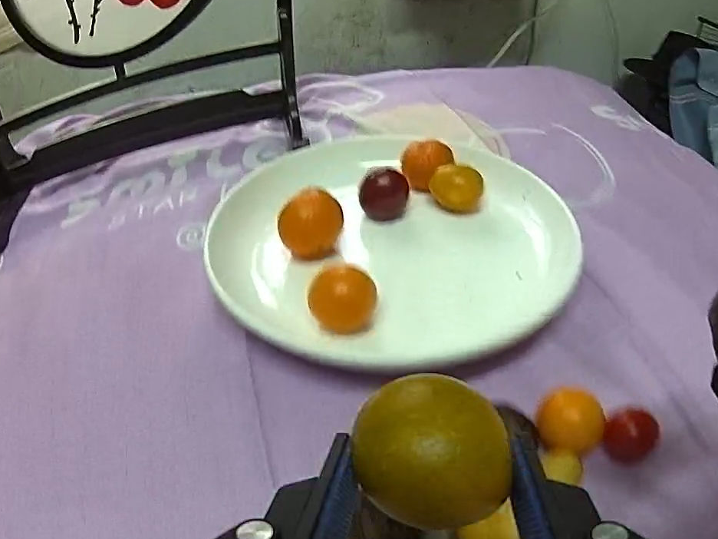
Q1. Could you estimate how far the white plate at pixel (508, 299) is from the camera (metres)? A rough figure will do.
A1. 0.30 metres.

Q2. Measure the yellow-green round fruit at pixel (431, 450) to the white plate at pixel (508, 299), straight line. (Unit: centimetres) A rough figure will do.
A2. 21 centimetres.

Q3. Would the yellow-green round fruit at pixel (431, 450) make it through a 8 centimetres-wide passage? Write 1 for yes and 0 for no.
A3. 1

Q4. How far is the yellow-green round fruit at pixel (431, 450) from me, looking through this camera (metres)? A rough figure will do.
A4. 0.10 metres.

